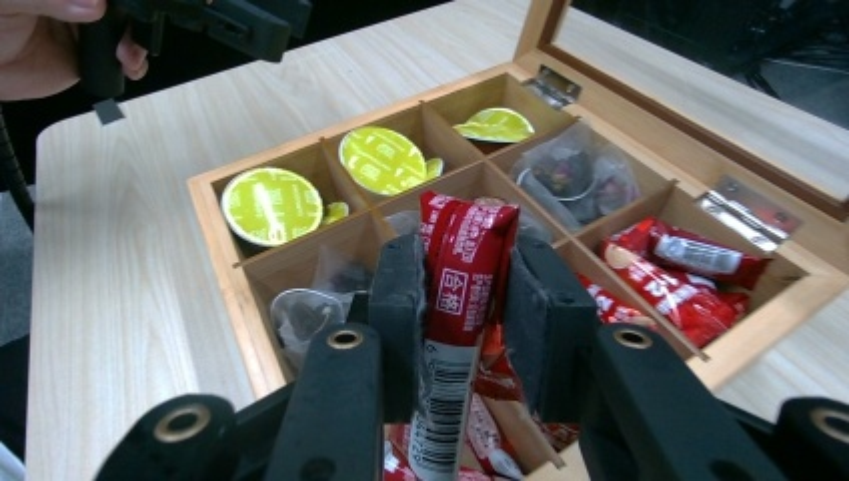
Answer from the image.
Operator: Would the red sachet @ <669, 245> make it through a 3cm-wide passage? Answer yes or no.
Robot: Yes.
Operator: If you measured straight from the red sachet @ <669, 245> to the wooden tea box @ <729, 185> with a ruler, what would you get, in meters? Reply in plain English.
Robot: The distance of the red sachet @ <669, 245> from the wooden tea box @ <729, 185> is about 0.04m.
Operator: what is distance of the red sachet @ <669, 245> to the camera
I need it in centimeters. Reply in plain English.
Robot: Seen from the camera, the red sachet @ <669, 245> lies at a depth of 21cm.
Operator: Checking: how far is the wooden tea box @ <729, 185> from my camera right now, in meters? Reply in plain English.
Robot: The wooden tea box @ <729, 185> sits 0.21m from the camera.
